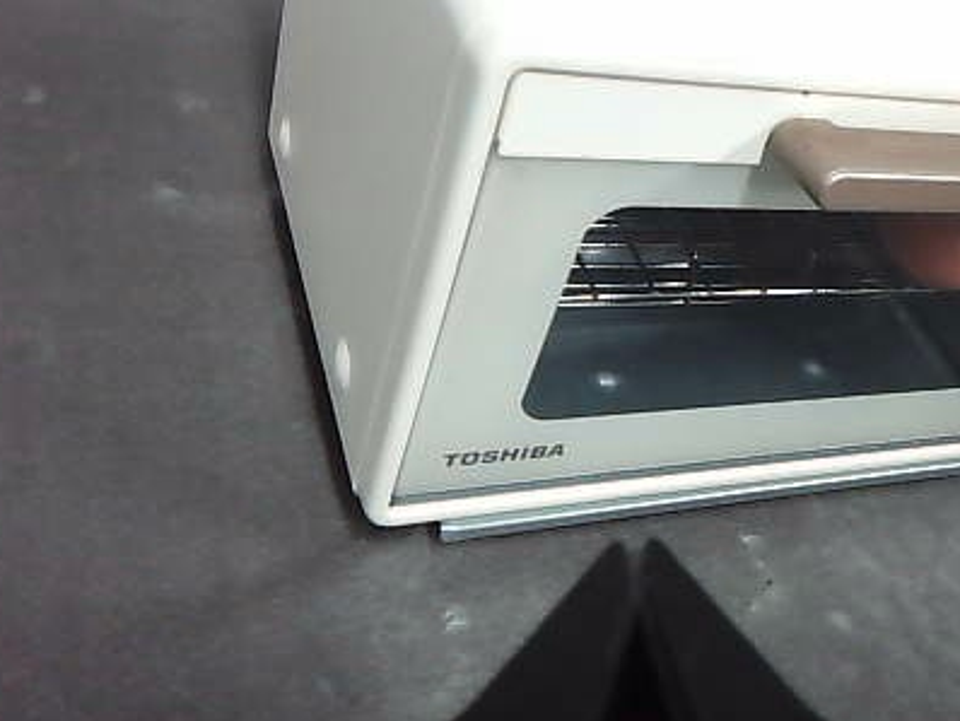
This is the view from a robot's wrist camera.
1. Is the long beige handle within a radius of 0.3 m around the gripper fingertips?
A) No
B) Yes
B) Yes
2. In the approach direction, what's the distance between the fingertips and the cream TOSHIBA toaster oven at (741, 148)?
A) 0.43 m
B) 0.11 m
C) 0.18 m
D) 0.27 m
C) 0.18 m
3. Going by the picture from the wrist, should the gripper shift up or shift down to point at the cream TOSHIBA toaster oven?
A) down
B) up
B) up
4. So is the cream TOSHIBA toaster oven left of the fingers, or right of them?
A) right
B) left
A) right
